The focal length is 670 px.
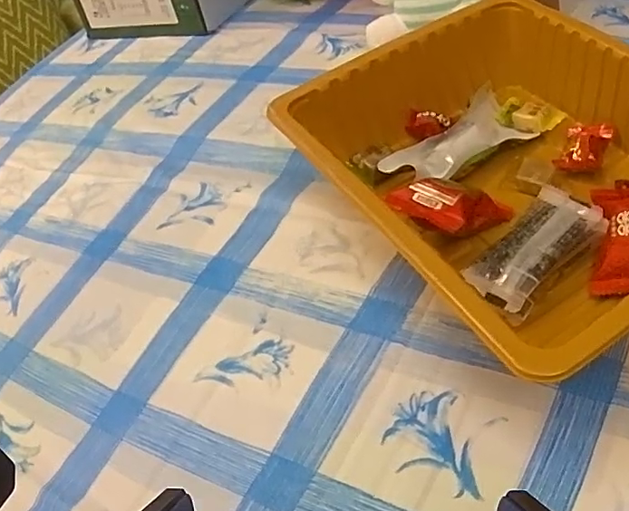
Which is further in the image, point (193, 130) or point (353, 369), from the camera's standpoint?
point (193, 130)

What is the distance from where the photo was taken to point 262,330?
0.399m

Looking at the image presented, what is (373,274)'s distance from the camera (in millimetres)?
406

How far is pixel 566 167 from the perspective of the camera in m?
0.406

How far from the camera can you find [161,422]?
0.369 m

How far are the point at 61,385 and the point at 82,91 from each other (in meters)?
0.397

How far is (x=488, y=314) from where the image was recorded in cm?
28.3

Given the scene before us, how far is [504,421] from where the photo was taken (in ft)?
1.032

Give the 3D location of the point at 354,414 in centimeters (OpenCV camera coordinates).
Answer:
(2.0, 8.1, 34.1)

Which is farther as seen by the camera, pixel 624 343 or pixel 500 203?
pixel 500 203

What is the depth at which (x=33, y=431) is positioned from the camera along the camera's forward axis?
38.9cm

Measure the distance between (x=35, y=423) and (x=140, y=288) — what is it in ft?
0.382

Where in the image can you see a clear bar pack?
(534, 249)

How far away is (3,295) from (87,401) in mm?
155

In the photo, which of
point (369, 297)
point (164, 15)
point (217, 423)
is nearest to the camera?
point (217, 423)

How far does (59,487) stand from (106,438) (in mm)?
41

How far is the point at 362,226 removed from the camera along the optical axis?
0.438 m

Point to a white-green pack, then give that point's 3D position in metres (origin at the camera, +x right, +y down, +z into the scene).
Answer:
[452, 145], at (0.087, -0.071, 0.426)

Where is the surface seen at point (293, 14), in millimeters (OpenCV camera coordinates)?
(-24, -258, 694)
